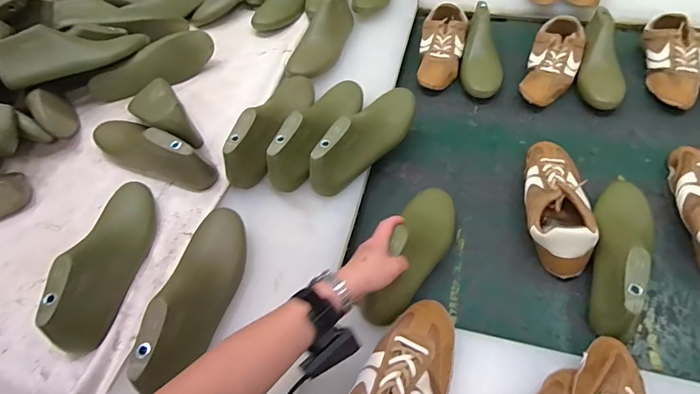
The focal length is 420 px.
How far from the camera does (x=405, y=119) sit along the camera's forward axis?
2.518ft

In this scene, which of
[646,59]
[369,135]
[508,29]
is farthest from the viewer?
[508,29]

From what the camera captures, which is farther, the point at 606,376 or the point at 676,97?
the point at 676,97

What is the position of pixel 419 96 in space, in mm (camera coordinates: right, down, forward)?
(152, -219, 920)

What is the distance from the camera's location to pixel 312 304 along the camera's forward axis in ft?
1.46

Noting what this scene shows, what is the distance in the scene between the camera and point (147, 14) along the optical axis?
39.16 inches

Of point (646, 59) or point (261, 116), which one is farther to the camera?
point (646, 59)

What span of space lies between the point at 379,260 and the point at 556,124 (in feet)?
1.83

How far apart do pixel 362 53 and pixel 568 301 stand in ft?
2.16

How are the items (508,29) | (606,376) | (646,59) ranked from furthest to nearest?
(508,29) → (646,59) → (606,376)

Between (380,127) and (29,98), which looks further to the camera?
(29,98)

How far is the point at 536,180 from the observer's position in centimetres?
70.4

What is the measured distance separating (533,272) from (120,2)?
106.8cm

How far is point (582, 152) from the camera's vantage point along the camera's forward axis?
2.629 ft

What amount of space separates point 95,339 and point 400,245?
429 millimetres

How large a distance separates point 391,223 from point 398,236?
2.1cm

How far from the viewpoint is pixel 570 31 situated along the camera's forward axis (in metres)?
0.92

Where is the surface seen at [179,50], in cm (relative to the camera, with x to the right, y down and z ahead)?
(-35.9, -30.8, 88.6)

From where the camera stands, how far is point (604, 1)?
1035 mm

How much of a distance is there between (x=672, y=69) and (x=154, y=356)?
3.448ft

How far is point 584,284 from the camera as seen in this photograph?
633 millimetres

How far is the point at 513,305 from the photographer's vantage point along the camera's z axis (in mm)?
630

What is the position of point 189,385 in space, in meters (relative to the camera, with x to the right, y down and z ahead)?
(-0.136, 0.159, 0.356)
